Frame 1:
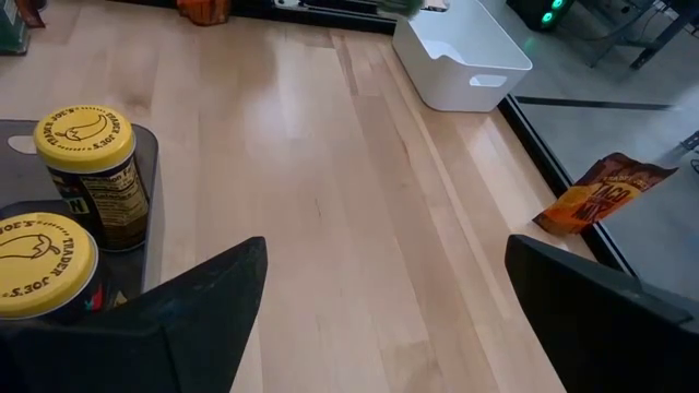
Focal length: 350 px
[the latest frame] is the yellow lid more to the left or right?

left

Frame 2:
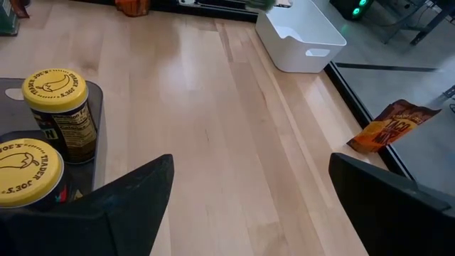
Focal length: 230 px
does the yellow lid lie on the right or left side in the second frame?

left

